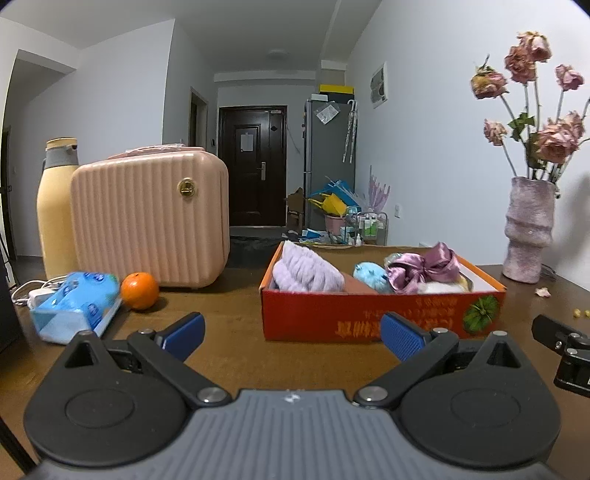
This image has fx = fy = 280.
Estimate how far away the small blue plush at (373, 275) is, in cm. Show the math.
Real span ~ 6.9 cm
Endpoints: (356, 264), (393, 288)
Apparent span = sqrt((393 - 356)**2 + (288 - 264)**2) = 44 px
Distance = focal length * real span / apparent span = 280 * 6.9 / 44 = 43.9 cm
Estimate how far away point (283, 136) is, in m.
4.497
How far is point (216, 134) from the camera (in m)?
4.340
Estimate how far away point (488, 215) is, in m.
0.900
